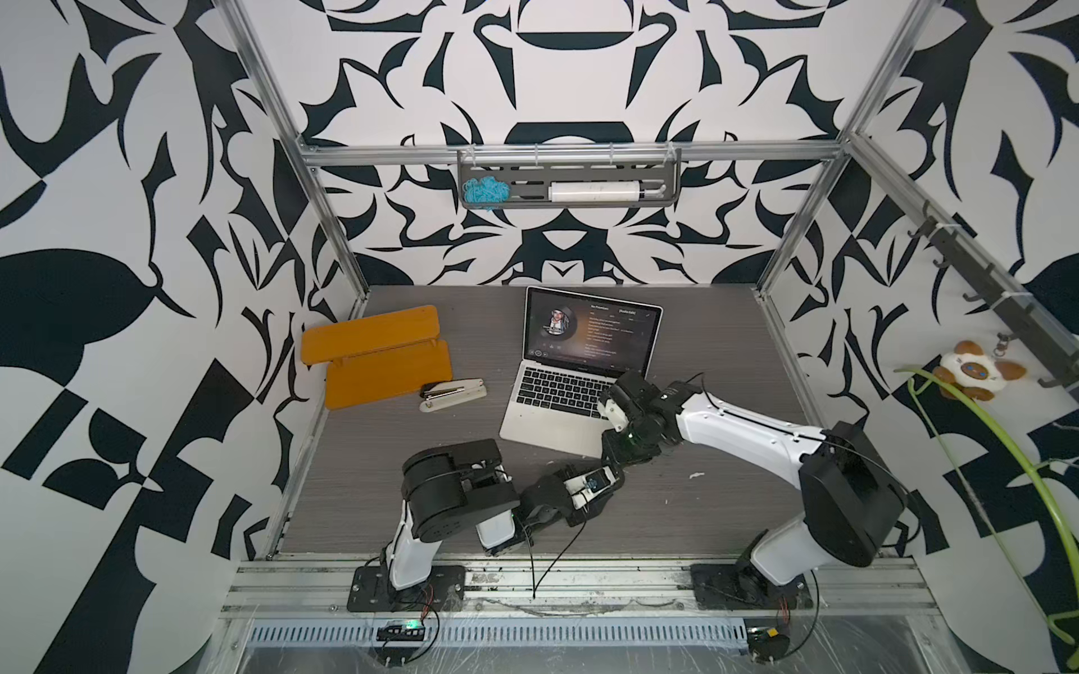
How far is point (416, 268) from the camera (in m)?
1.21
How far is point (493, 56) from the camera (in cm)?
81.1
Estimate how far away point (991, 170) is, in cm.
64.1
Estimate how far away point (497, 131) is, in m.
0.92
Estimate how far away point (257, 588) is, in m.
0.77
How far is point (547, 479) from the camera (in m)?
0.71
